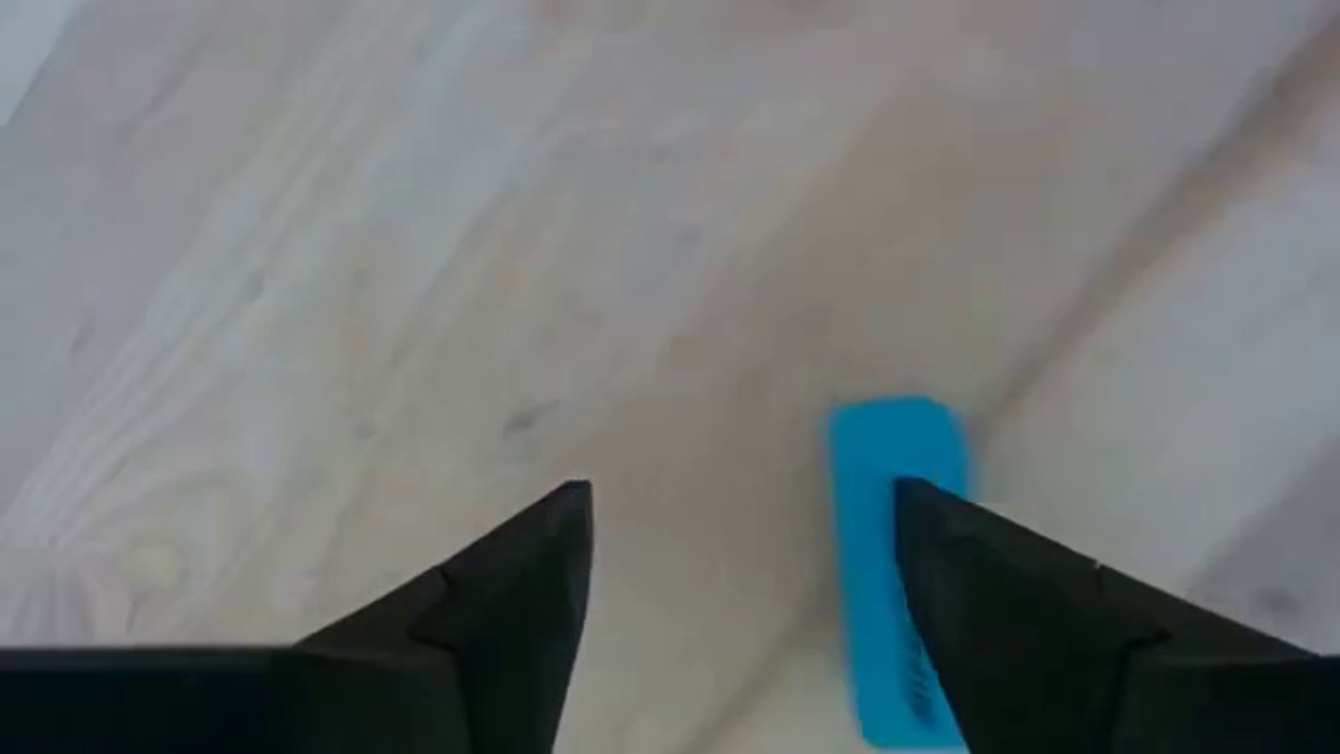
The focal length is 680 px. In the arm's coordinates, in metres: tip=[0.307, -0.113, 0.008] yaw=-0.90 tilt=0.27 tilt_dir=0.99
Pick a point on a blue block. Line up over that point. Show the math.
Blue block: at (869, 535)
Where the gripper would land: (738, 465)
Gap right in the image ~ 0.025 m
Gap up in the image ~ -0.009 m
Image right, in the arm's axes = (cos(yaw), sin(yaw)) = (cos(-0.90), sin(-0.90)) = (0.622, -0.783)
Image up, in the arm's axes = (-sin(yaw), cos(yaw)) = (0.783, 0.622)
Move = gap right * image right + gap up * image up = 0.025 * (0.622, -0.783) + (-0.009) * (0.783, 0.622) = (0.009, -0.025) m
New position = tip + move = (0.307, -0.113) + (0.009, -0.025) = (0.316, -0.138) m
Length of the move = sqrt(0.009**2 + (-0.025)**2) = 0.027 m
Lined up before the move (within 0.02 m)? 0.027 >= 0.02, so no
